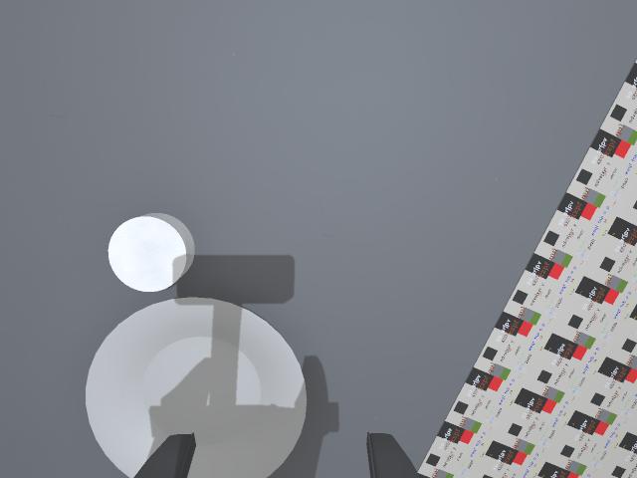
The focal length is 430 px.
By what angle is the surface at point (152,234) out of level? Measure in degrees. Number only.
0
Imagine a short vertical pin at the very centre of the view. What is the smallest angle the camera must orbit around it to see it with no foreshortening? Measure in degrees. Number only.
80
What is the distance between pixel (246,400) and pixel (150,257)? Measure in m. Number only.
0.127
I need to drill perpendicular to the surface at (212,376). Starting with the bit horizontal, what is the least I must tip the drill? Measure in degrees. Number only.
90
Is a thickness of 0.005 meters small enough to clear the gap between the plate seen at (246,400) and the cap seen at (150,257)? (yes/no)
Yes.
